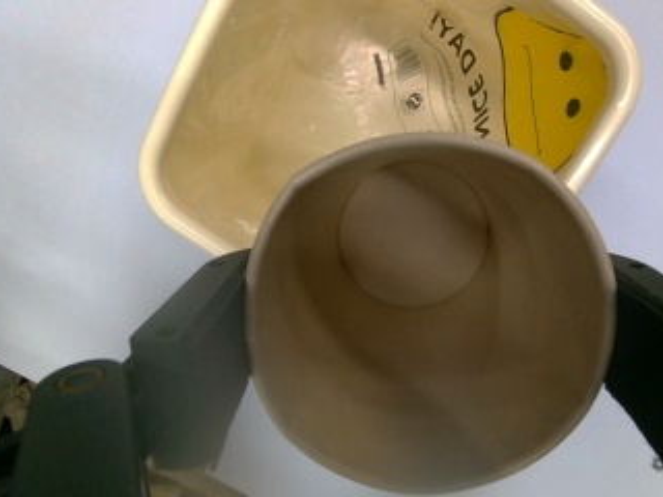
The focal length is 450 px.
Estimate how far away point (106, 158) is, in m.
0.320
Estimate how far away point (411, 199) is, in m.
0.162
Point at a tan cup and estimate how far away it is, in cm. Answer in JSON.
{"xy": [429, 276], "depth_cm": 17.1}
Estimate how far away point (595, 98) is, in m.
0.181
